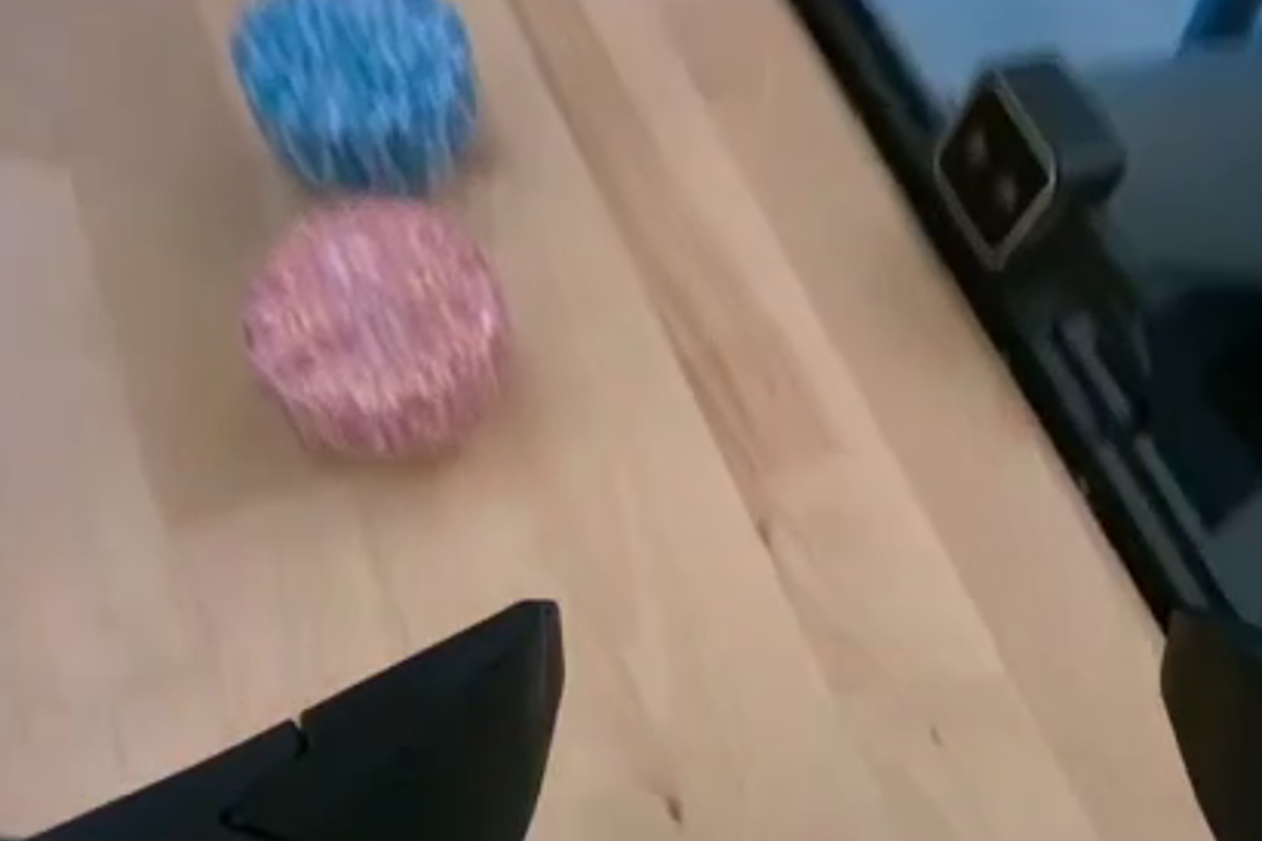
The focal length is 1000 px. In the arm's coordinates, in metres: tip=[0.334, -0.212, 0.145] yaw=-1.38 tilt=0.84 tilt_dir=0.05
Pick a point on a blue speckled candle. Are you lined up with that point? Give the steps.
Blue speckled candle: at (351, 47)
Spot straight below the gripper: (712, 838)
Error right in the image: about -0.114 m
Error up in the image: about 0.201 m
Image right, in the arm's axes = (cos(yaw), sin(yaw)) = (cos(-1.38), sin(-1.38)) = (0.190, -0.982)
Image up, in the arm's axes = (-sin(yaw), cos(yaw)) = (0.982, 0.190)
Move = error right * image right + error up * image up = -0.114 * (0.190, -0.982) + 0.201 * (0.982, 0.190) = (0.176, 0.150) m
New position = tip + move = (0.334, -0.212) + (0.176, 0.150) = (0.510, -0.062) m
Length of the move = sqrt(0.176^2 + 0.150^2) = 0.231 m
Lined up (within 0.02 m)? 0.231 >= 0.02, so no
